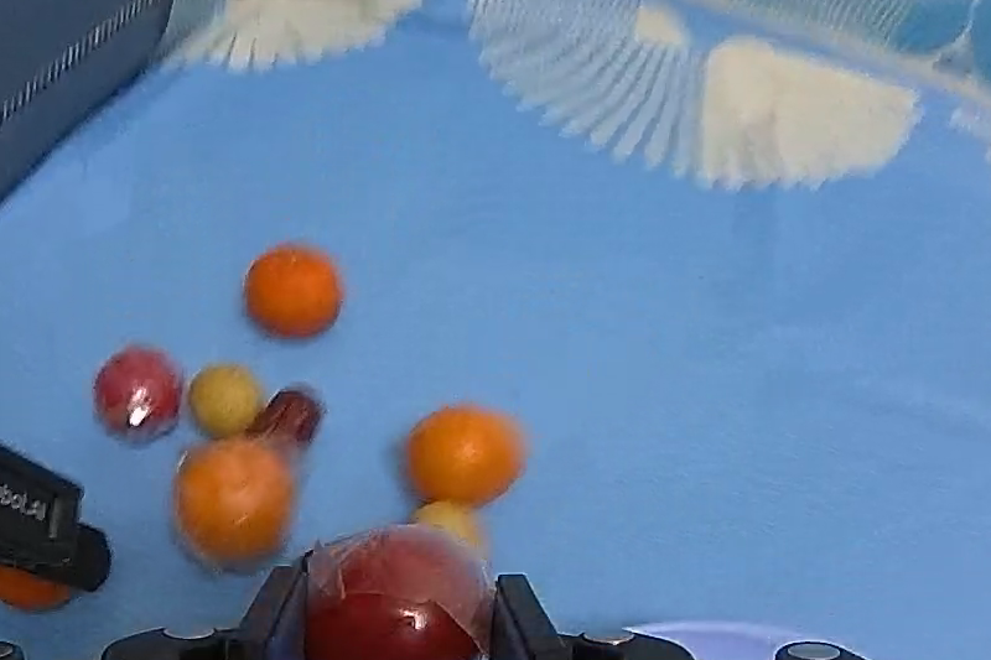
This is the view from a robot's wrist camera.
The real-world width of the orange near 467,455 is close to 4.0 cm.
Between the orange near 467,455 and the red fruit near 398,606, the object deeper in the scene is the orange.
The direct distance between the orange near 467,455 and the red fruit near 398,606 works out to 16.7 cm.
